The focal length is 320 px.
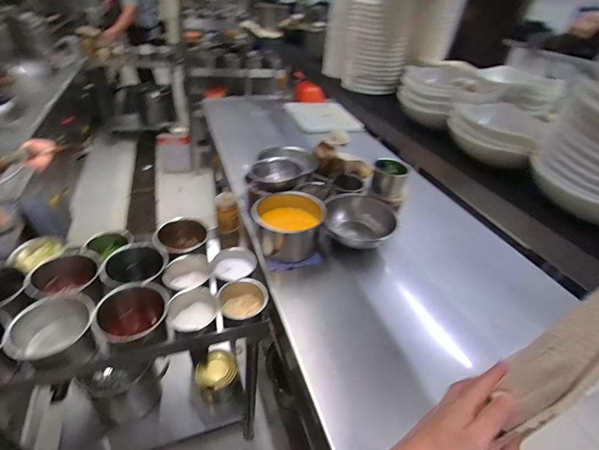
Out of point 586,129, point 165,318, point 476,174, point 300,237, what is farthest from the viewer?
point 300,237

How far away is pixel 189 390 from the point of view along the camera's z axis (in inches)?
46.07

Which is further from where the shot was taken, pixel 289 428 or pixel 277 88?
pixel 277 88

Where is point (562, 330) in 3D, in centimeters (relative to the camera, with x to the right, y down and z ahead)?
(28.2, 11.4, 35.0)

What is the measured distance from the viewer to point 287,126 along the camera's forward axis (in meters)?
1.569

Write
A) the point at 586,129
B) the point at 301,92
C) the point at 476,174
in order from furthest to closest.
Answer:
the point at 301,92 → the point at 476,174 → the point at 586,129

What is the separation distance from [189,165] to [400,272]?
1958 millimetres

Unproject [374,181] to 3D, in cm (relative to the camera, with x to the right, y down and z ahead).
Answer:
(23.8, -13.7, 103.0)

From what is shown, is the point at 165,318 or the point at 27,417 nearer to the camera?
the point at 165,318

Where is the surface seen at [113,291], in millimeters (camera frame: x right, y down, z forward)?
(-431, 154, 738)

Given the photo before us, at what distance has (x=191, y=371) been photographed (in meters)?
1.200

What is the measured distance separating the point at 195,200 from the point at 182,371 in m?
1.434

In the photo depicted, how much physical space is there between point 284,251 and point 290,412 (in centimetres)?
61.0

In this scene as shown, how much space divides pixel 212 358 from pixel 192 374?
0.293 feet

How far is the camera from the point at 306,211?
975 mm

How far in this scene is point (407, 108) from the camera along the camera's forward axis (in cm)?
62.5

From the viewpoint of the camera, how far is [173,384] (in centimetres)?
116.3

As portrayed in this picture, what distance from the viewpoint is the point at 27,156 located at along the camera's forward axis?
122.2 centimetres

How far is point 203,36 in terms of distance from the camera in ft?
7.252

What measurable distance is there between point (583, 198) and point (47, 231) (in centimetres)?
151.0

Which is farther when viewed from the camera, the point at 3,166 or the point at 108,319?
the point at 3,166

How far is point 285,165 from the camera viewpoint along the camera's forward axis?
1.009m

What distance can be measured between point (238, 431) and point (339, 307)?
0.859m
